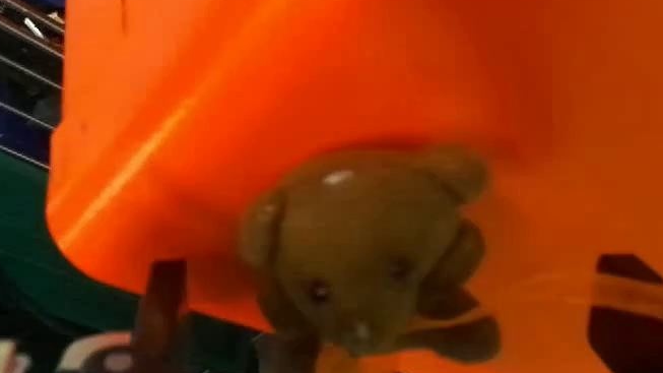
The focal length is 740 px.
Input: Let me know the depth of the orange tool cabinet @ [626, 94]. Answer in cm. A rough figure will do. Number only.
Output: 15
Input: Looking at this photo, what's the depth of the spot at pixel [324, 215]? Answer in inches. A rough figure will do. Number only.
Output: 6
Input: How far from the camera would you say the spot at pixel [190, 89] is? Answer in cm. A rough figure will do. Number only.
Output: 13
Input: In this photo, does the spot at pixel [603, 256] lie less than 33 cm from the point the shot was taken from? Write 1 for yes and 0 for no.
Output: 1
